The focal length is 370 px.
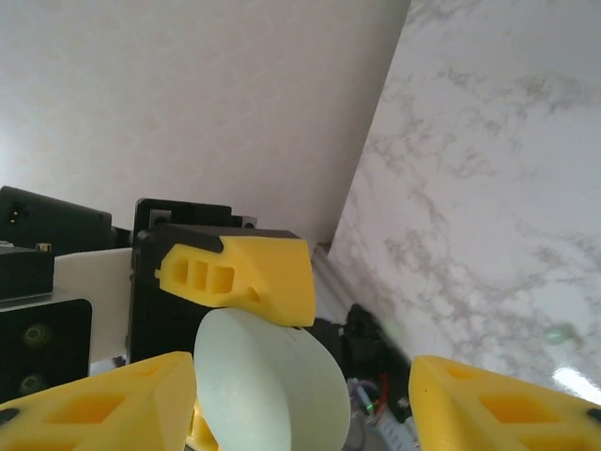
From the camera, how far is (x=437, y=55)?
54.2 cm

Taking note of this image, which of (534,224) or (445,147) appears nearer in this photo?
(534,224)

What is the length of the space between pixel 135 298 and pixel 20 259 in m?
0.045

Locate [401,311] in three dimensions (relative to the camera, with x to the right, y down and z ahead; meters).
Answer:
(0.147, 0.122, 0.542)

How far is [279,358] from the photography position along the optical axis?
0.310 ft

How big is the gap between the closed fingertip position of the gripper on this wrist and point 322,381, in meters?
0.007

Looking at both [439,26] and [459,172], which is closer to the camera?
[459,172]

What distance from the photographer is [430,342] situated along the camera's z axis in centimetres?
48.1

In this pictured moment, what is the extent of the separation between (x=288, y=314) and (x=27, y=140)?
644mm

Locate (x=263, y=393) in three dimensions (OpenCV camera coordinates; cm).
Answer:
(-0.9, 4.2, 9.3)

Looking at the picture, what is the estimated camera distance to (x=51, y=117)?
569 millimetres

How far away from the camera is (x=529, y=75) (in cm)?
39.9

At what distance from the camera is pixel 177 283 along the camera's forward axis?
13.7 centimetres

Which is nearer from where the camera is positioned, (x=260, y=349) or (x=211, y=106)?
(x=260, y=349)

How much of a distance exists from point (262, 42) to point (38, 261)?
23.36 inches

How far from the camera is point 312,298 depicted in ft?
0.391

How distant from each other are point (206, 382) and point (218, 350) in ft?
0.041

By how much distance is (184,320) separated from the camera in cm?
16.7

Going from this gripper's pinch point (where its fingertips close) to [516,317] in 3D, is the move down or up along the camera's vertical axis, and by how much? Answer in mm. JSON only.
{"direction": "down", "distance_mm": 55}

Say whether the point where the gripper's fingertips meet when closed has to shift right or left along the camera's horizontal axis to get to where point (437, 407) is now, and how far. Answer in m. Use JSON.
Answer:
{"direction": "right", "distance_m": 0.027}

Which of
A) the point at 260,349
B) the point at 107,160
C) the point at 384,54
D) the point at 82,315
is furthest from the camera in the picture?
the point at 384,54

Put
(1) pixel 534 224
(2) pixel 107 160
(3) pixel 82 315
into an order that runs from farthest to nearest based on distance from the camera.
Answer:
1. (2) pixel 107 160
2. (1) pixel 534 224
3. (3) pixel 82 315

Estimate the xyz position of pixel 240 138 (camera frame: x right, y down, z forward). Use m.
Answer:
(-0.110, -0.165, 0.681)

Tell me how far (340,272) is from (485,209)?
34.1cm

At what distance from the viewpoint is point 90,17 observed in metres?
0.537

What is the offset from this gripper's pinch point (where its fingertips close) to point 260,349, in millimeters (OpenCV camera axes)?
(-11, -4, 4)

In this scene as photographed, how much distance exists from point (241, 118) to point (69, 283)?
559 mm
